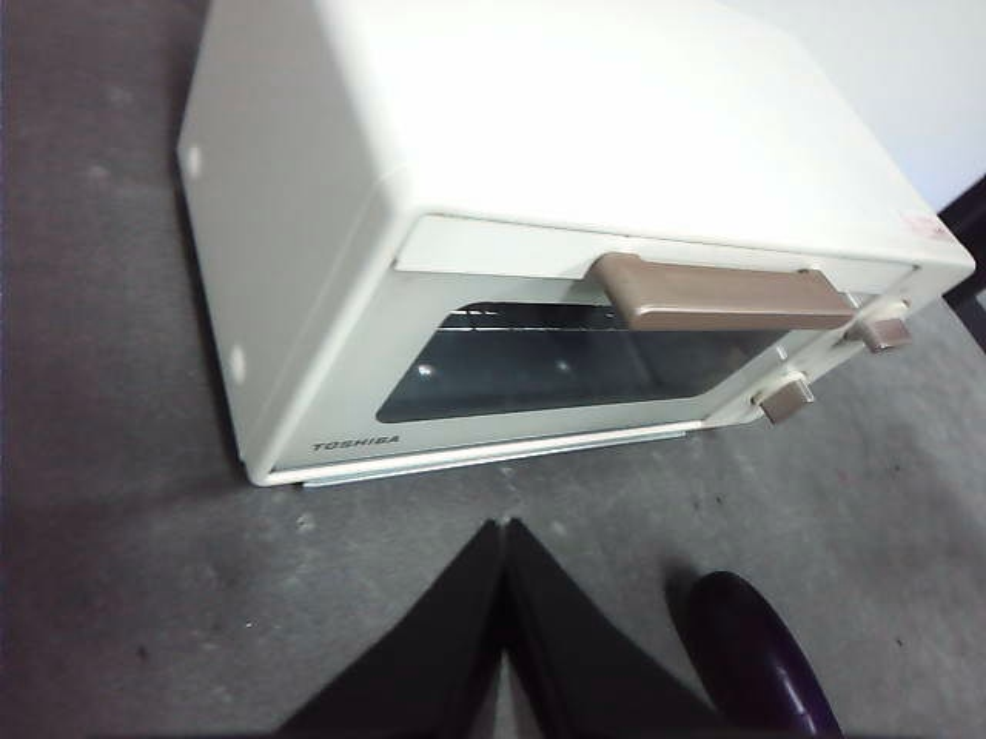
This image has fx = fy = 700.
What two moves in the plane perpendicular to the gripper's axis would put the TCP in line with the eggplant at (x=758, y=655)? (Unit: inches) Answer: 5.1 in right, 7.6 in down
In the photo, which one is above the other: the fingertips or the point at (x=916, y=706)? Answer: the fingertips
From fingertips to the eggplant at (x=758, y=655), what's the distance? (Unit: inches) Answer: 11.7 in
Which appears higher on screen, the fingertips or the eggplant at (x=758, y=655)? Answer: the fingertips
